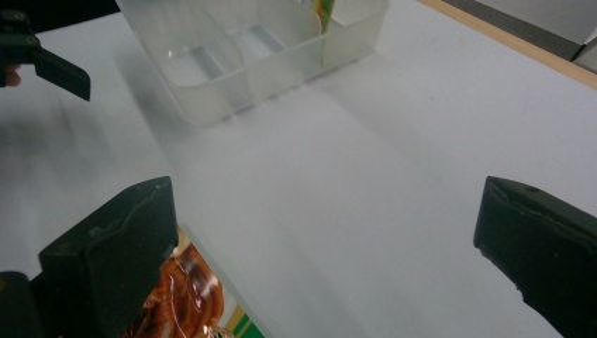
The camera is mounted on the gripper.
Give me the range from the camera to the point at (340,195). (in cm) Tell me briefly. Looking through the camera, the point at (340,195) is about 23.0 centimeters away.
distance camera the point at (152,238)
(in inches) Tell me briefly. The point at (152,238) lies at roughly 2.9 inches from the camera.
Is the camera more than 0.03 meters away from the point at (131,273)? Yes
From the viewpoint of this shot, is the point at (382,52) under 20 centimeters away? No
